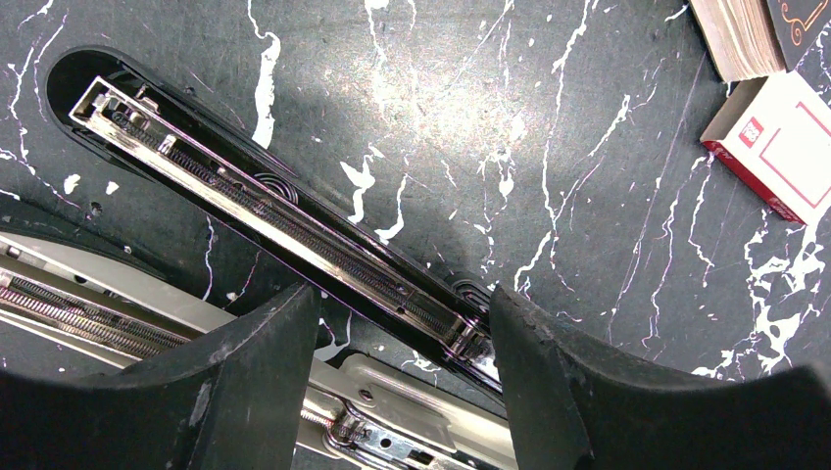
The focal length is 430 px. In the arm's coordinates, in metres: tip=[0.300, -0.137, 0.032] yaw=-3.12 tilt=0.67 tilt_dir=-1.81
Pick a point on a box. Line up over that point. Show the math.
Box: at (765, 136)
Where the gripper would land: (398, 284)
Gap right in the image: about 0.152 m
Gap up in the image: about 0.053 m
Image right, in the arm's axes = (cos(yaw), sin(yaw)) = (cos(-3.12), sin(-3.12)) = (-1.000, -0.022)
Image up, in the arm's axes = (-sin(yaw), cos(yaw)) = (0.022, -1.000)
Move = gap right * image right + gap up * image up = 0.152 * (-1.000, -0.022) + 0.053 * (0.022, -1.000) = (-0.151, -0.056) m
Goal = tip + move = (0.300, -0.137) + (-0.151, -0.056) = (0.149, -0.193) m
Distance to move = sqrt((-0.151)^2 + (-0.056)^2) = 0.161 m
Lined up before the move (within 0.02 m)? 0.161 >= 0.02, so no
